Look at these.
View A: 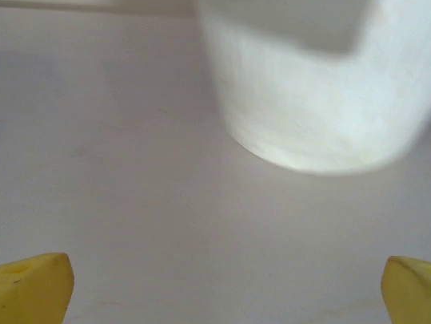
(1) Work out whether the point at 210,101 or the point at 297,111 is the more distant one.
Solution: the point at 210,101
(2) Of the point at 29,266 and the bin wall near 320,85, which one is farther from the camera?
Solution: the bin wall near 320,85
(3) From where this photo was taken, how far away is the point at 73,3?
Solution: 59 cm
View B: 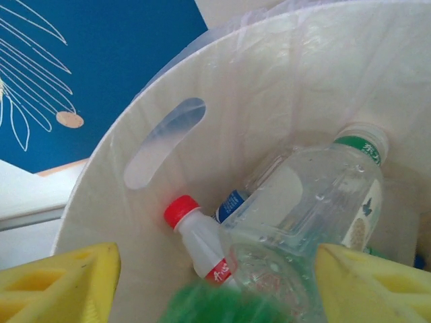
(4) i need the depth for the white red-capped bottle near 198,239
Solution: 21 cm
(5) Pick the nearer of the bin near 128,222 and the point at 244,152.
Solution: the bin near 128,222
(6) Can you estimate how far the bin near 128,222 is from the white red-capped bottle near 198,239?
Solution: 6 cm
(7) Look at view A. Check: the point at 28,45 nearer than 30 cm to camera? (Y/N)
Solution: N
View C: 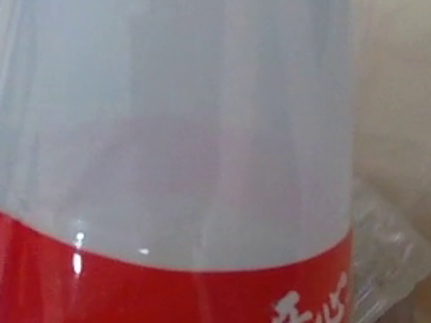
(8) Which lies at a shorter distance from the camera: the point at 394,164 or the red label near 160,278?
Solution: the red label near 160,278
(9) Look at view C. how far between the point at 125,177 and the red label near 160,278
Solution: 1 cm
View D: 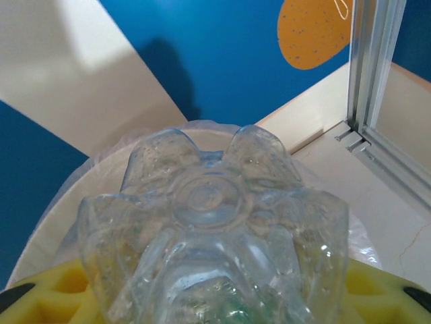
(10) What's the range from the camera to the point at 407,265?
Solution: 36 cm
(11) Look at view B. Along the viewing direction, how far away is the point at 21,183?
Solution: 52 cm
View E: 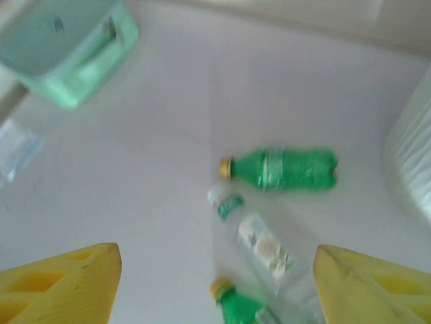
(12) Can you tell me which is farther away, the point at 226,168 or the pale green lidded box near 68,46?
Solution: the pale green lidded box near 68,46
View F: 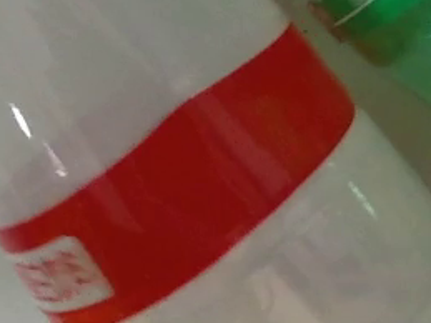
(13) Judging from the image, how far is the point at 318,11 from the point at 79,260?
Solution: 4 cm
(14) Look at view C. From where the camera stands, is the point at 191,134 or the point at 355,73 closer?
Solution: the point at 191,134
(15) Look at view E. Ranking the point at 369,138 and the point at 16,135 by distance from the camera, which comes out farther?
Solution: the point at 16,135
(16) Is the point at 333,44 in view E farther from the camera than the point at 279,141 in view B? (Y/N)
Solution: Y
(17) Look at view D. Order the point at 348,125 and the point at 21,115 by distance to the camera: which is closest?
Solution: the point at 21,115
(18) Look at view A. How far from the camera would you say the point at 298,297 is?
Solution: 22 cm
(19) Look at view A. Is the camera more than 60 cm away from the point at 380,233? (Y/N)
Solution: N
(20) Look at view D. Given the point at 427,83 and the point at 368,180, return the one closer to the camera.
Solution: the point at 427,83
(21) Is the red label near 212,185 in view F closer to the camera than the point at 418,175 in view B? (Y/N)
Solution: Y
